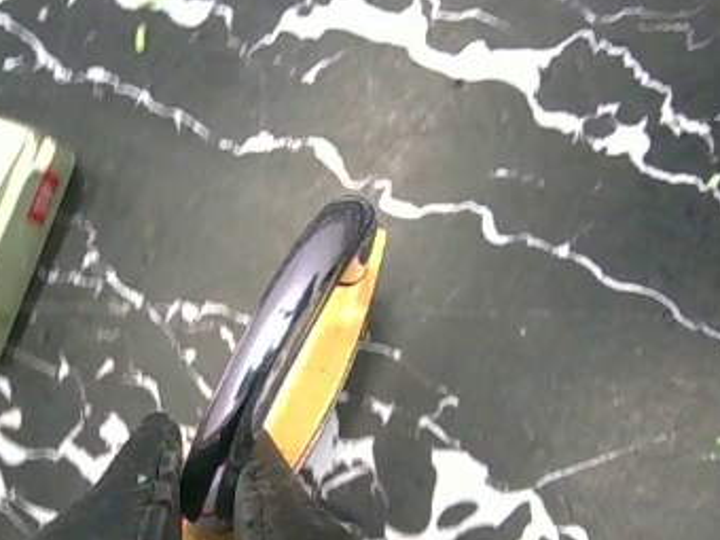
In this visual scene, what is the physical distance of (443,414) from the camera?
21.4cm

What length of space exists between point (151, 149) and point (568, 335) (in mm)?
108

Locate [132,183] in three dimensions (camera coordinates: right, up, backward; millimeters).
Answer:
(-56, 21, -221)

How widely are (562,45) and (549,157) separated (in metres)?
0.03

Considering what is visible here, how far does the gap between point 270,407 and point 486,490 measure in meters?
0.10

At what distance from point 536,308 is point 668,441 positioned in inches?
1.61

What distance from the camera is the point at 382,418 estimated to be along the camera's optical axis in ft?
0.70

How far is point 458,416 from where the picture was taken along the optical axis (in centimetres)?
21.4

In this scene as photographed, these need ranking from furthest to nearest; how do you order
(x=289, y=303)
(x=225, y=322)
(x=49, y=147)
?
(x=225, y=322) > (x=49, y=147) > (x=289, y=303)

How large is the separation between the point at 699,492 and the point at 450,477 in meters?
0.05

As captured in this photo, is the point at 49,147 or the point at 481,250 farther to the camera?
the point at 481,250

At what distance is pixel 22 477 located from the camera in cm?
21.1

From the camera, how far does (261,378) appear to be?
0.12 meters

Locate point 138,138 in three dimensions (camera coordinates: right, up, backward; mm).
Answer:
(-55, 32, -222)

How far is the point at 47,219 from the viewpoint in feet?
0.69

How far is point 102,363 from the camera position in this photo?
0.21 meters

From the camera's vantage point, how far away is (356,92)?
0.22 metres

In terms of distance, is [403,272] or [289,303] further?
[403,272]

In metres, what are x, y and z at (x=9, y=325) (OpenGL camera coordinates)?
(-0.085, -0.013, -0.212)

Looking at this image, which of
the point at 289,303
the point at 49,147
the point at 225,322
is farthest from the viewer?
the point at 225,322

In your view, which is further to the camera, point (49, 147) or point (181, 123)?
point (181, 123)

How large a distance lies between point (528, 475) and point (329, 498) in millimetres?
45

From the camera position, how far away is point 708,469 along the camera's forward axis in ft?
0.70
